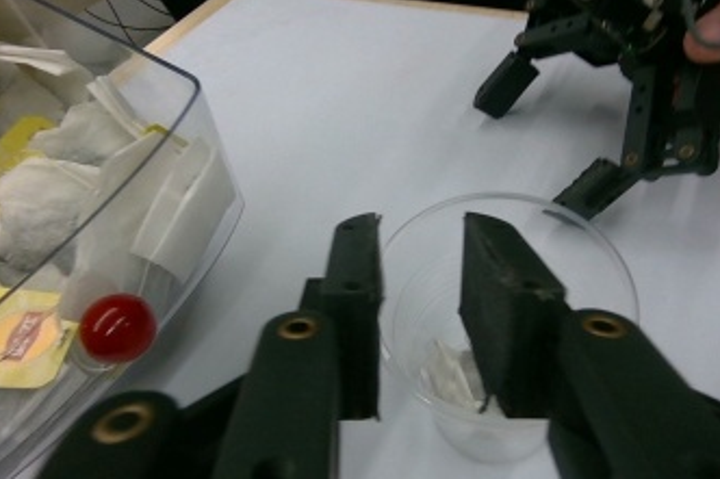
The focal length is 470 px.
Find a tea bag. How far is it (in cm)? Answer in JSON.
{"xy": [46, 187], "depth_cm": 15.2}
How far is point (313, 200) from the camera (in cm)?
29.5
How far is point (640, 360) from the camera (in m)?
0.063
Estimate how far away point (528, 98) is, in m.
0.321
